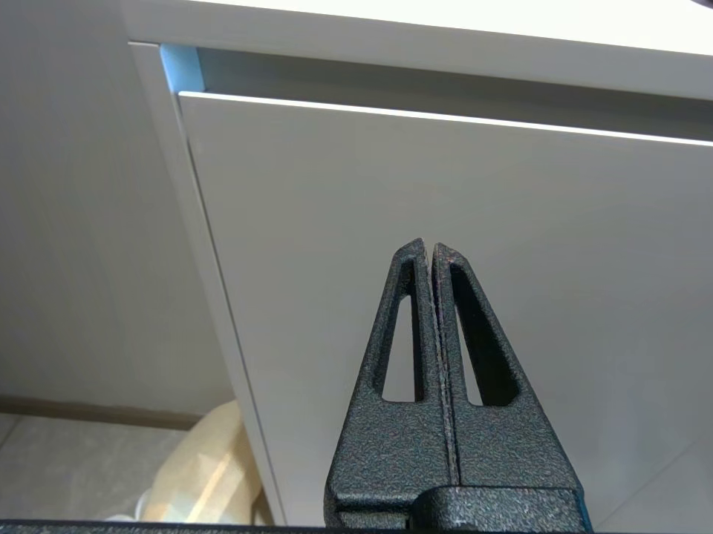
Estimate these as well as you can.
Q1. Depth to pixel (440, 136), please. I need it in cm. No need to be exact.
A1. approximately 21 cm

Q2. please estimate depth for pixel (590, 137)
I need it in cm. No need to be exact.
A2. approximately 20 cm

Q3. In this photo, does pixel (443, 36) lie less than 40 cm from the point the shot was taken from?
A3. yes

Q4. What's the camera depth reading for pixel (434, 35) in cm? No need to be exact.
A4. approximately 18 cm

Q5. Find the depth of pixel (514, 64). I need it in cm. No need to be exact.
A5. approximately 19 cm

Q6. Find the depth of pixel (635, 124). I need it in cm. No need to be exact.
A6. approximately 20 cm

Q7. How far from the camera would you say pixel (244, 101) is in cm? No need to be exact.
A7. approximately 22 cm

